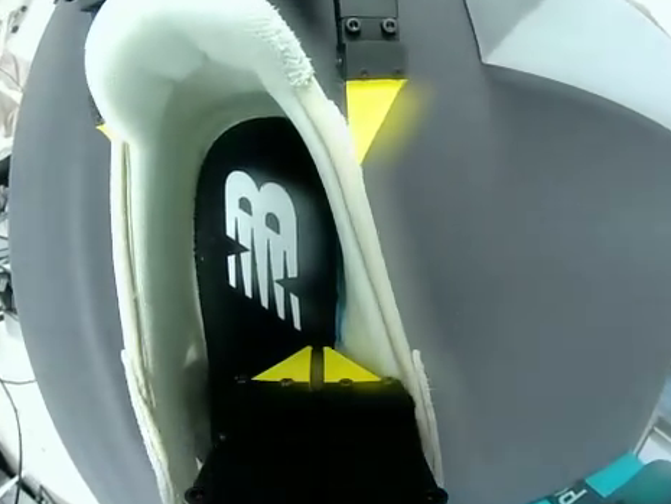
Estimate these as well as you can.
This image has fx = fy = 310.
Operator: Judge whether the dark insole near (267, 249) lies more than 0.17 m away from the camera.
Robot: No
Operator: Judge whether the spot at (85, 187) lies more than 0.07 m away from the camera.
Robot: Yes
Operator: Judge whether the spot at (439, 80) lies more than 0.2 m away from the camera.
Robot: No
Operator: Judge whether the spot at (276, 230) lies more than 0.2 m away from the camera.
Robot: No
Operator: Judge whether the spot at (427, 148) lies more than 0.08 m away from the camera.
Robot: Yes
